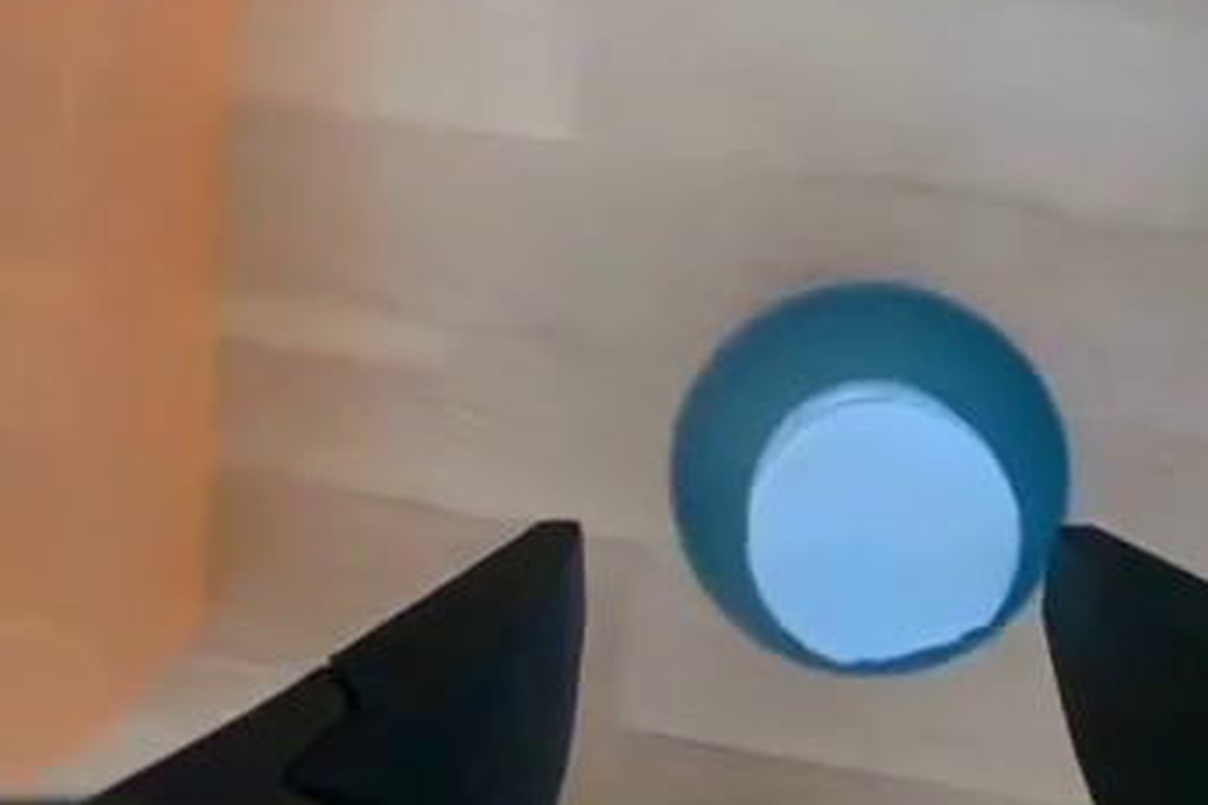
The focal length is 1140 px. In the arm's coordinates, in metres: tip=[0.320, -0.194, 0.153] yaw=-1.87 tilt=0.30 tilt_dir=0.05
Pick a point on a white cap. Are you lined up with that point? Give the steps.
White cap: at (870, 481)
Going straight down, the gripper lands at: (829, 557)
Offset right in the picture: about 0.005 m
Offset up in the picture: about 0.009 m
Picture right, in the arm's axes = (cos(yaw), sin(yaw)) = (cos(-1.87), sin(-1.87)) = (-0.295, -0.956)
Picture up, in the arm's axes = (-sin(yaw), cos(yaw)) = (0.956, -0.295)
Move = offset right * picture right + offset up * picture up = 0.005 * (-0.295, -0.956) + 0.009 * (0.956, -0.295) = (0.007, -0.007) m
Target = tip + move = (0.320, -0.194) + (0.007, -0.007) = (0.327, -0.201) m
Length of the move = sqrt(0.007^2 + (-0.007)^2) = 0.010 m
Lined up (within 0.02 m)? 0.010 < 0.02, so yes
